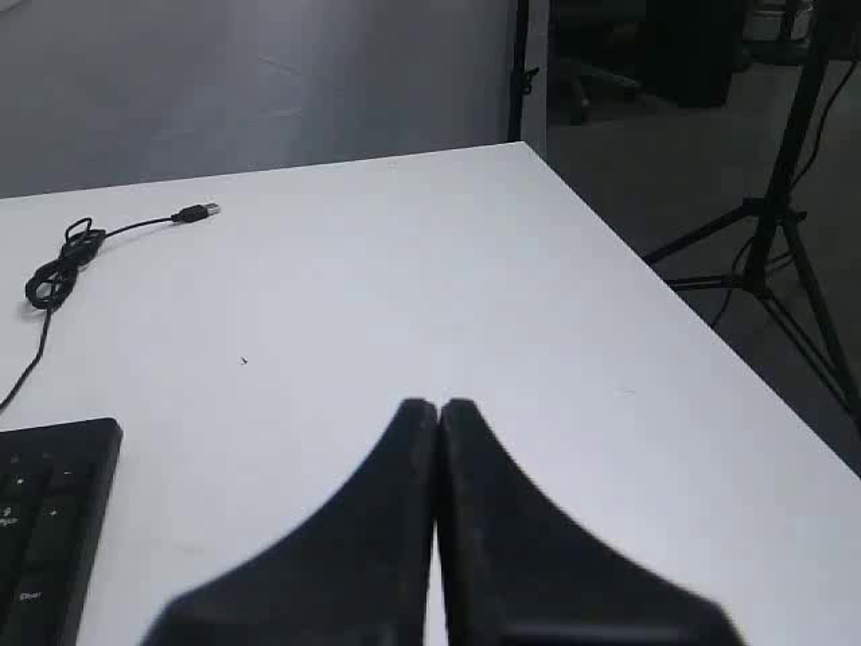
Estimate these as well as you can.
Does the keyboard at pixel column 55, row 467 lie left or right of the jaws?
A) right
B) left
B) left
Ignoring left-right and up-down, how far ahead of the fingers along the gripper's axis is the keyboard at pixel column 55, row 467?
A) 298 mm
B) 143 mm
B) 143 mm
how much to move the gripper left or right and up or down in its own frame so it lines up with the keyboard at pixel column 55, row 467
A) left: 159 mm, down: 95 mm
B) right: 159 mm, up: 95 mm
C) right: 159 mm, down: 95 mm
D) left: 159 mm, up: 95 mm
A) left: 159 mm, down: 95 mm
